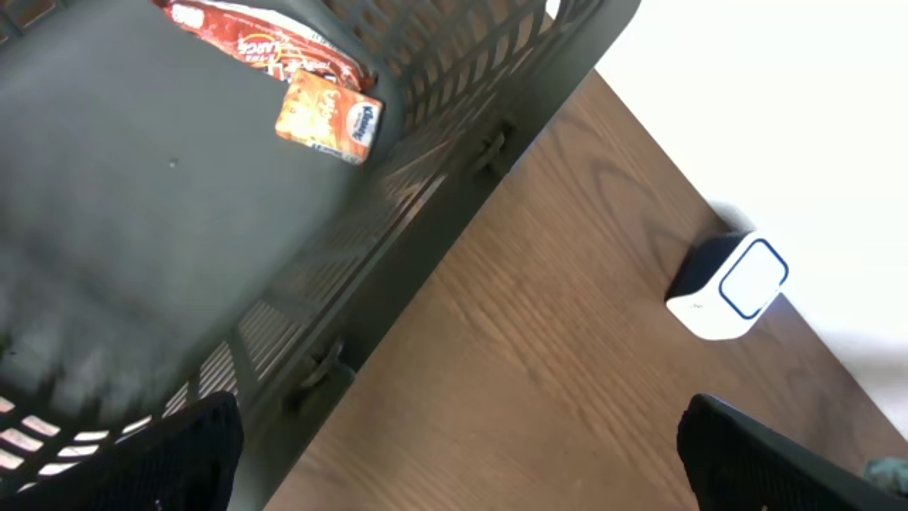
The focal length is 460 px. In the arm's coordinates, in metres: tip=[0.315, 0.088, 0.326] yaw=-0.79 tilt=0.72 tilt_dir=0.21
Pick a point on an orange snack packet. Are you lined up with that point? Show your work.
Orange snack packet: pixel (329, 115)
Going straight down, the gripper lands at: (291, 341)
Offset right in the picture ≈ 0.015 m
Offset up in the picture ≈ 0.178 m
Picture right, in the arm's axes = (cos(yaw), sin(yaw)) = (cos(-0.79), sin(-0.79)) = (0.704, -0.710)
Picture up, in the arm's axes = (-sin(yaw), cos(yaw)) = (0.710, 0.704)
Move = offset right × picture right + offset up × picture up = 0.015 × (0.704, -0.710) + 0.178 × (0.710, 0.704) = (0.137, 0.115) m
Goal = tip + move = (0.315, 0.088) + (0.137, 0.115) = (0.452, 0.203) m
Distance to move = √(0.137² + 0.115²) = 0.179 m
Lined up (within 0.02 m)? 0.179 ≥ 0.02, so no
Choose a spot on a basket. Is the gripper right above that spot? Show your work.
Basket: pixel (203, 247)
Going straight down, the gripper lands at: (291, 341)
Offset right in the picture ≈ -0.069 m
Offset up in the picture ≈ 0.071 m
Picture right, in the arm's axes = (cos(yaw), sin(yaw)) = (cos(-0.79), sin(-0.79)) = (0.704, -0.710)
Picture up, in the arm's axes = (-sin(yaw), cos(yaw)) = (0.710, 0.704)
Move = offset right × picture right + offset up × picture up = -0.069 × (0.704, -0.710) + 0.071 × (0.710, 0.704) = (0.002, 0.099) m
Goal = tip + move = (0.315, 0.088) + (0.002, 0.099) = (0.317, 0.187) m
Distance to move = √(0.002² + 0.099²) = 0.099 m
Lined up (within 0.02 m)? 0.099 ≥ 0.02, so no
